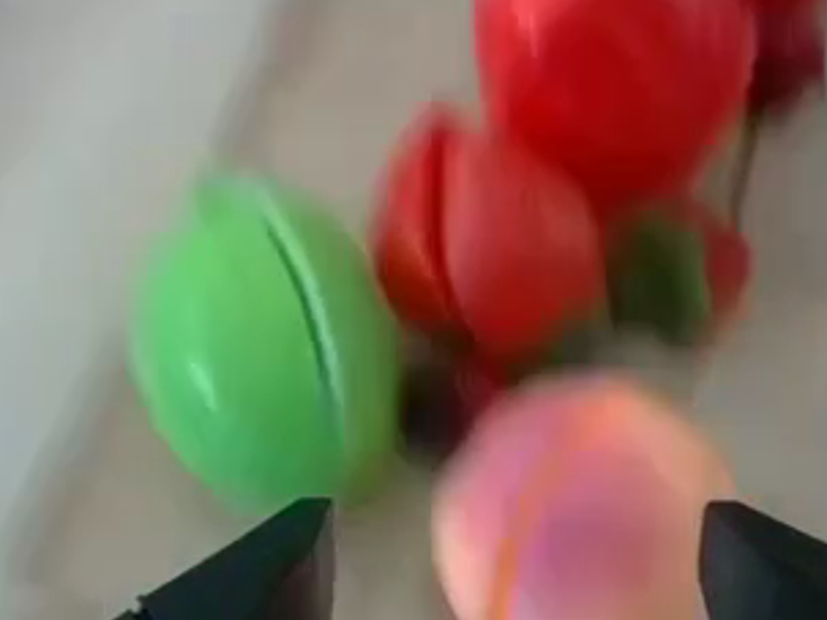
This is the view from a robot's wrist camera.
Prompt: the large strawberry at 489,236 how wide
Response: 4.7 cm

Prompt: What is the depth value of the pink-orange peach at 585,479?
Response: 14.3 cm

